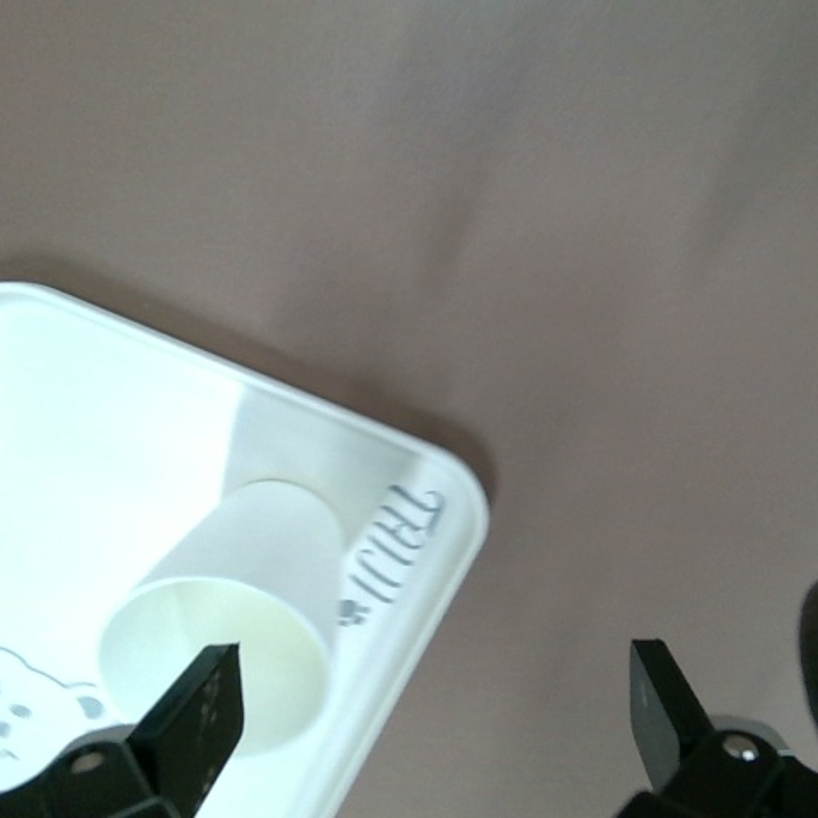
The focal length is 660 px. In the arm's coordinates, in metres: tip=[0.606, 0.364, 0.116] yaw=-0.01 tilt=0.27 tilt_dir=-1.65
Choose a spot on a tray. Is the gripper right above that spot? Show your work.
Tray: at (33, 428)
Going straight down, the gripper lands at: (454, 455)
Gap right in the image ≈ -0.172 m
Gap up in the image ≈ 0.012 m
Image right, in the arm's axes = (cos(yaw), sin(yaw)) = (cos(-0.01), sin(-0.01)) = (1.000, -0.010)
Image up, in the arm's axes = (-sin(yaw), cos(yaw)) = (0.010, 1.000)
Move = gap right × image right + gap up × image up = -0.172 × (1.000, -0.010) + 0.012 × (0.010, 1.000) = (-0.172, 0.014) m
New position = tip + move = (0.606, 0.364) + (-0.172, 0.014) = (0.434, 0.378) m
Length of the move = √((-0.172)² + 0.014²) = 0.173 m
Lined up (within 0.02 m)? 0.173 ≥ 0.02, so no
